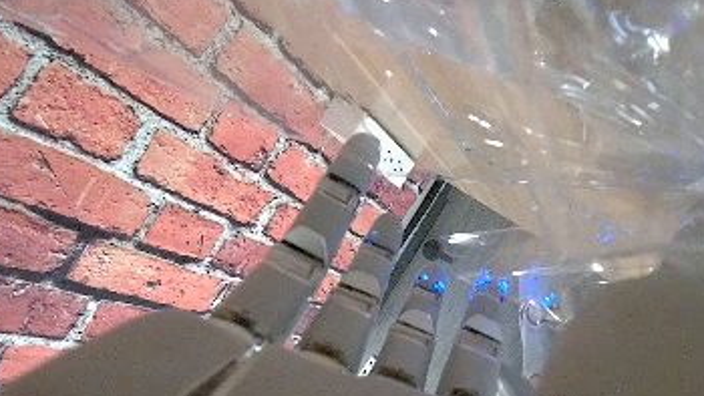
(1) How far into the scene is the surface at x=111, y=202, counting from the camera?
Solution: Looks like 21.4in.
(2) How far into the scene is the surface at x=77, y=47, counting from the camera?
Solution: Looks like 18.7in.
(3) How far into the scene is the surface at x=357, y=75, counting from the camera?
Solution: Looks like 18.7in.
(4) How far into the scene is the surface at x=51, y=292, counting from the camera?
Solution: Looks like 21.4in.
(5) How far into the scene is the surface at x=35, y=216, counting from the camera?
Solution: Looks like 19.9in.
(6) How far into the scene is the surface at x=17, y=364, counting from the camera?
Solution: Looks like 21.8in.
